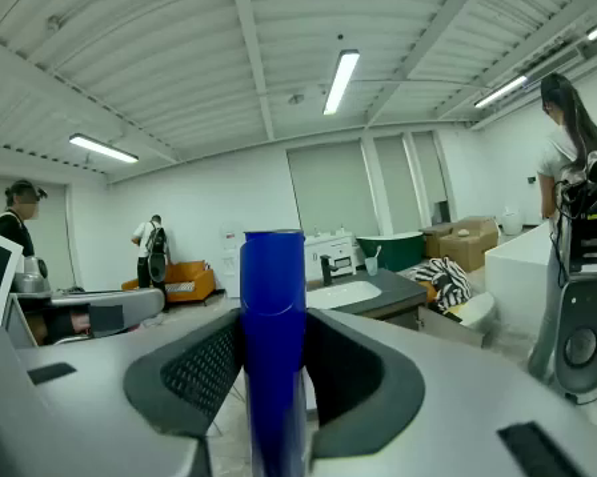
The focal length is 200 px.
Q: Please report the distance between the lens and the blue bottle at pixel (275,357). Answer in meters. Format: JSON
A: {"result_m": 0.10}
Q: Now find how far the blue bottle at pixel (275,357) is from the point at (449,141). Answer in meters. Format: JSON
A: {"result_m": 5.25}
Q: Between the point at (373,265) and the point at (259,65), which is further from where the shot was taken? Format: JSON
A: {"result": "point at (259,65)"}
Q: Which is at less depth: the point at (255,33) or the point at (323,171)? Format: JSON
A: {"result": "point at (255,33)"}
Q: Of the point at (203,181) and the point at (211,105), is the latter farther from the camera? Format: JSON
A: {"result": false}
Q: How far is the point at (449,141) from me, looking through this camera? Answer in meters. Format: JSON
A: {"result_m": 3.55}
